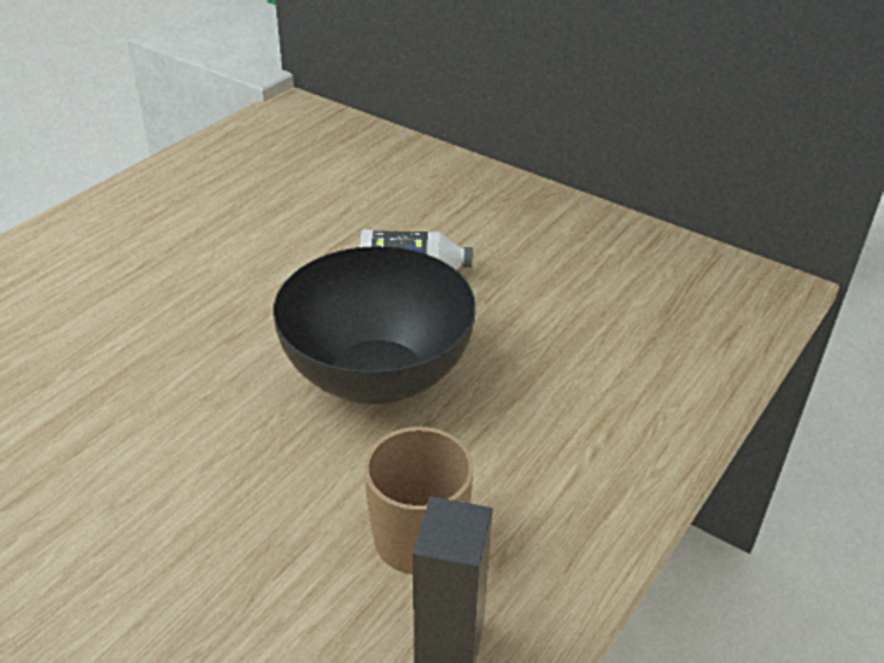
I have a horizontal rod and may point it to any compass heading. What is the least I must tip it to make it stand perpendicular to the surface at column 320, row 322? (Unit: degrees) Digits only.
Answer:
40
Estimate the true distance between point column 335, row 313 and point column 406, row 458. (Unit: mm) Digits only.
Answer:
303
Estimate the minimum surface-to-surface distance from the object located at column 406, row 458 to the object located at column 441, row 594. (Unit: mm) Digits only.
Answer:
38
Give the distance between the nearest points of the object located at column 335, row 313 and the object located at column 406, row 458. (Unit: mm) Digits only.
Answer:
89
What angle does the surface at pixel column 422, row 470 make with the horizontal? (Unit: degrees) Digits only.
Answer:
87
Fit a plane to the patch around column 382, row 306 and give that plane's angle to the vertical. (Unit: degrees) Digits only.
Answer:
41
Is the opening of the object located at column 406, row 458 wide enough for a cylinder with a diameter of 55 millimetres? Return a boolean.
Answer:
True
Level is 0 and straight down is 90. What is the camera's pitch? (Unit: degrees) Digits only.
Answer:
40
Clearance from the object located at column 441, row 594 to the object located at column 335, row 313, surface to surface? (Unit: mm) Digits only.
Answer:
235
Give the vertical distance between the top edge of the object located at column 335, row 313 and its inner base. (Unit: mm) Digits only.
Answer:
107
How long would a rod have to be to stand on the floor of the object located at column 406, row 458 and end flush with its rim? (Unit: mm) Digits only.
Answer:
107
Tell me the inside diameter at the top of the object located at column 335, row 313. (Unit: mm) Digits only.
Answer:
239
